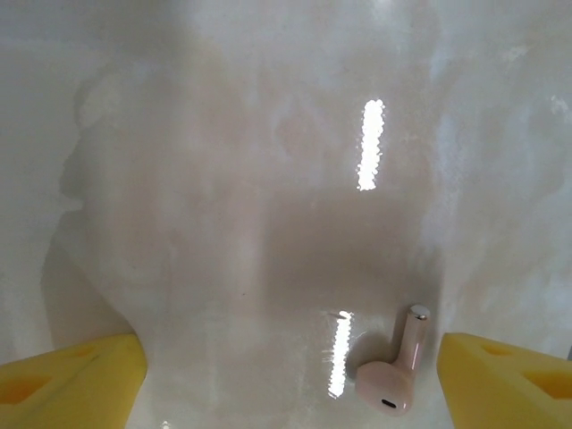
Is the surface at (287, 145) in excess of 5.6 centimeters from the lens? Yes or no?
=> Yes
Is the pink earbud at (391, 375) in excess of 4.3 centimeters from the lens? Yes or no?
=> Yes
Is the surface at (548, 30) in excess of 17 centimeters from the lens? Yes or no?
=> No
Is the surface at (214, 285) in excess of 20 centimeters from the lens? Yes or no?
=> No
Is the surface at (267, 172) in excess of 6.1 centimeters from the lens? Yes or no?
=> Yes
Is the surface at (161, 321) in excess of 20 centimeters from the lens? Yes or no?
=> No
